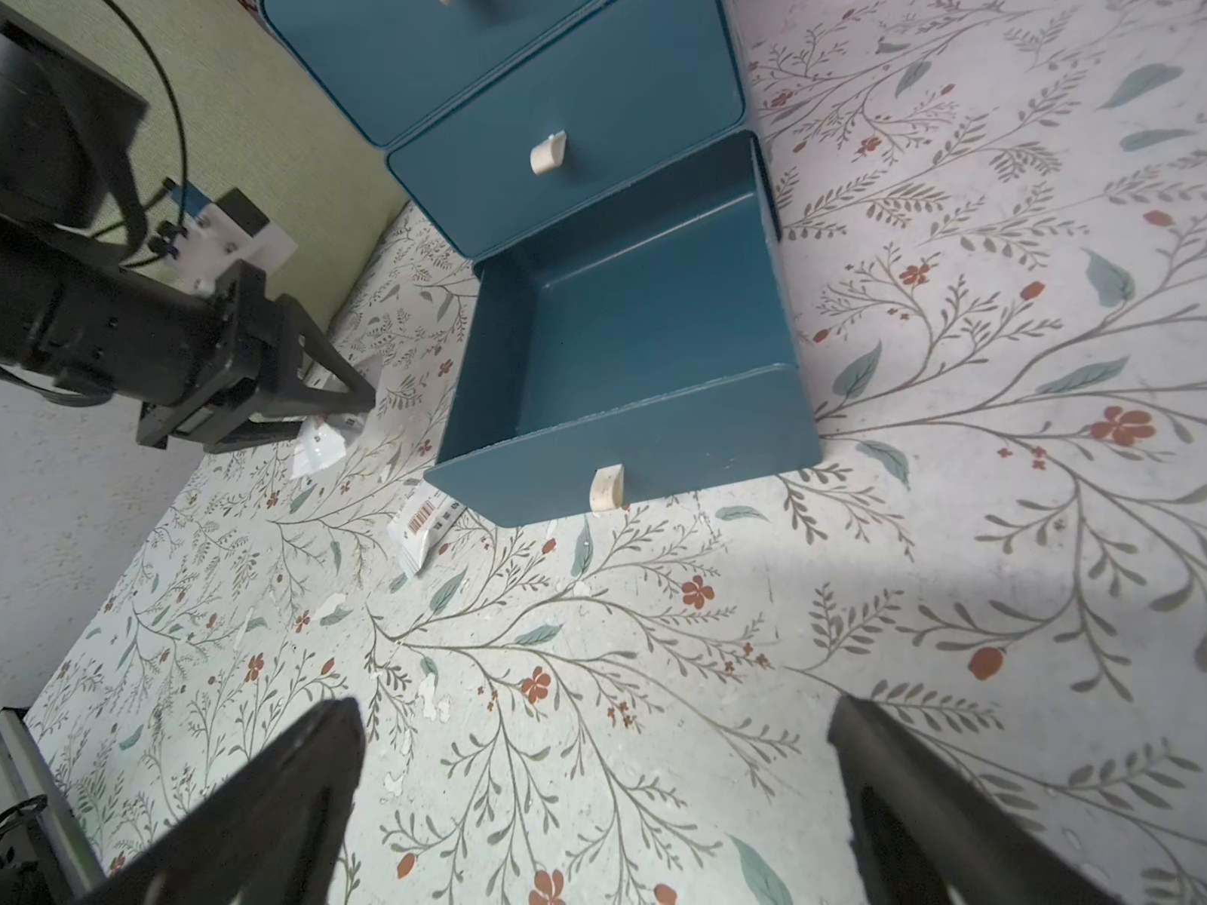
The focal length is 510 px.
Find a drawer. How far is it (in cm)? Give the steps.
Location: (634, 83)
Endpoints: (415, 199), (728, 36)
Apparent span = √((728 - 415)² + (199 - 36)²) = 353 px
Physical span ≈ 18.4 cm
Distance from the camera = focal length · physical span / apparent span = 510 · 18.4 / 353 = 26.6 cm
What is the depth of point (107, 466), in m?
0.61
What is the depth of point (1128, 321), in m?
0.20
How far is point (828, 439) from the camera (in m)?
0.23
